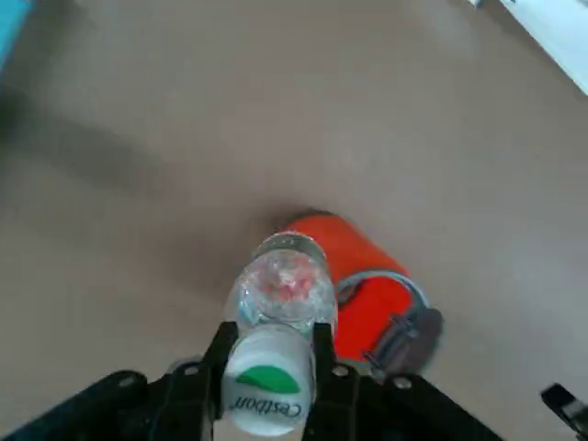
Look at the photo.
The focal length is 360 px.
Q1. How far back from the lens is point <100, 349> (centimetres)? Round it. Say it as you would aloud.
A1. Fifty-six centimetres

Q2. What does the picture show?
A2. A black gripper is at a clear bottle with a white cap, next to an orange bottle-like container with a grey lid and loop, above a plain brownish surface.

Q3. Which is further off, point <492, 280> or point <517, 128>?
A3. Point <492, 280>

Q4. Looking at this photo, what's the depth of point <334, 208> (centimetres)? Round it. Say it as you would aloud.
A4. Fifty-nine centimetres

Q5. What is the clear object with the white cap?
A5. It is a clear plastic bottle.

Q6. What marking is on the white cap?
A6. A green shape and dark lettering

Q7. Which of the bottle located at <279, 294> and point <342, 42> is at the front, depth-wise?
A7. The bottle located at <279, 294>

